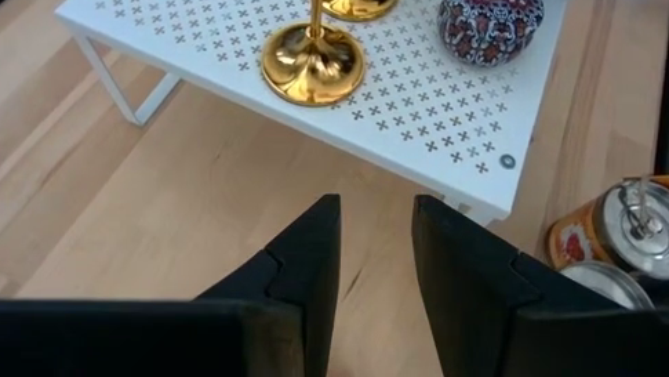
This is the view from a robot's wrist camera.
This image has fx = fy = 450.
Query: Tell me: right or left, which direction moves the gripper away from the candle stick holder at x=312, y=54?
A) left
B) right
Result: B) right
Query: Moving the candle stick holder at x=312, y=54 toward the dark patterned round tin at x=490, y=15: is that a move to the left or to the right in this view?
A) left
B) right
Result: B) right
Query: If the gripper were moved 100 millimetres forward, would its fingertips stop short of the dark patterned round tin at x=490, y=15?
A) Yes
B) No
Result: A) Yes
